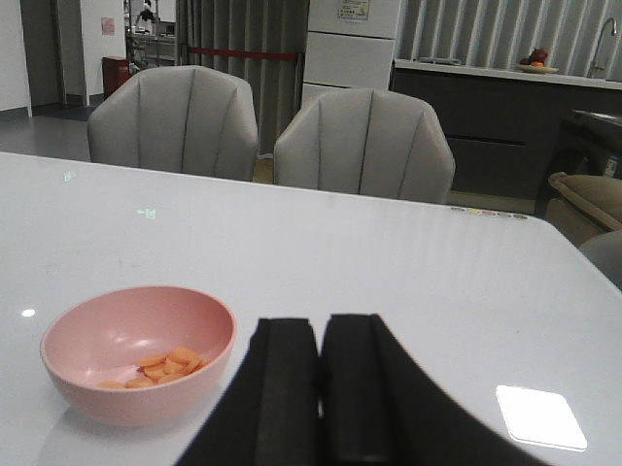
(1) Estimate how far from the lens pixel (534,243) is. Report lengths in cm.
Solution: Approx. 75.9 cm
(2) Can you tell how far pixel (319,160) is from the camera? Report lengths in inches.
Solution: Approx. 52.6 in
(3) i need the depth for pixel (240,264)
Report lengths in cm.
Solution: Approx. 59.8 cm
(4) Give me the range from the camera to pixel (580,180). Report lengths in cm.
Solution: Approx. 150.9 cm
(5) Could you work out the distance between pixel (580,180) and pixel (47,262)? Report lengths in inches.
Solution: Approx. 59.2 in
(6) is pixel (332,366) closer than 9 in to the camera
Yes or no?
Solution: Yes
